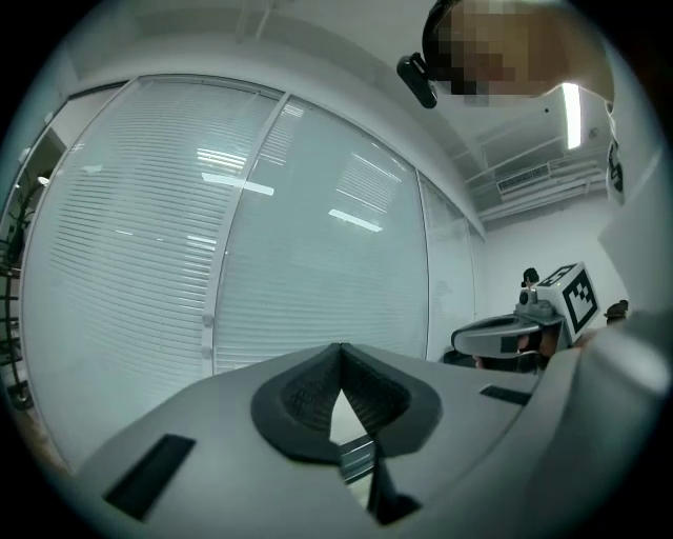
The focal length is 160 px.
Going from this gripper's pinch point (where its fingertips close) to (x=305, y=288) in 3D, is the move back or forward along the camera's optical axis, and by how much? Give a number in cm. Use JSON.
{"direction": "forward", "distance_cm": 43.7}

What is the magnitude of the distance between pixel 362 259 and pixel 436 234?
0.80m

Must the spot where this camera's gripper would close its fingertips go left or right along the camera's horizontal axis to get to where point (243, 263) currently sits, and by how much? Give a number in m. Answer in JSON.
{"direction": "left", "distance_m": 0.300}

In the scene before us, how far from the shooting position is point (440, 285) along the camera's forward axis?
1.00 meters

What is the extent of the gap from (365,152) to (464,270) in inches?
54.99

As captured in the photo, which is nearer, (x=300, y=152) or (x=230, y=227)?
(x=230, y=227)

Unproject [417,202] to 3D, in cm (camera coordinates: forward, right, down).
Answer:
(102.2, 58.6, -47.0)

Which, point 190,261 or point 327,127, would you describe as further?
point 327,127

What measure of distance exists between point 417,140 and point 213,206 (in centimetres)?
192.5

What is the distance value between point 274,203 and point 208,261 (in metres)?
0.30

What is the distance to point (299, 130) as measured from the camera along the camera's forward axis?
63.0cm

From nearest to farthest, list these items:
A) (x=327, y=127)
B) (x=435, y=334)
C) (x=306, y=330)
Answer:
(x=306, y=330) < (x=327, y=127) < (x=435, y=334)

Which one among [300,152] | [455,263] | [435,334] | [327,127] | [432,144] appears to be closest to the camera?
[300,152]

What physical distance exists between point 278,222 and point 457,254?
153.6cm

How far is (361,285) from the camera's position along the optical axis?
2.179 feet

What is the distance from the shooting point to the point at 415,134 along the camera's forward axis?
4.349 feet

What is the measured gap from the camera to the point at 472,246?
1.62 metres

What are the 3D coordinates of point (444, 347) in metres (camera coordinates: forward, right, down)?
(0.960, 0.789, 0.586)

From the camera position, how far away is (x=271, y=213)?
0.52m

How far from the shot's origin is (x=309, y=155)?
2.086 ft

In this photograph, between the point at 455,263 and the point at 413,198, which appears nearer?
the point at 413,198

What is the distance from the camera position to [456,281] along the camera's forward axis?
118.0 centimetres

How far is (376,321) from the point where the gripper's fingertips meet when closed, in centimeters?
62.2

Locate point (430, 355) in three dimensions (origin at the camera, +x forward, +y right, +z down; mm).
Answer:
(856, 603, 561)

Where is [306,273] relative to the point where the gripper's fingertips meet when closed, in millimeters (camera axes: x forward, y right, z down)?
(448, -114, -35)

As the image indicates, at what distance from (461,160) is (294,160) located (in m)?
2.72

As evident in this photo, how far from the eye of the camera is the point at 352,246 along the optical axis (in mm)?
672
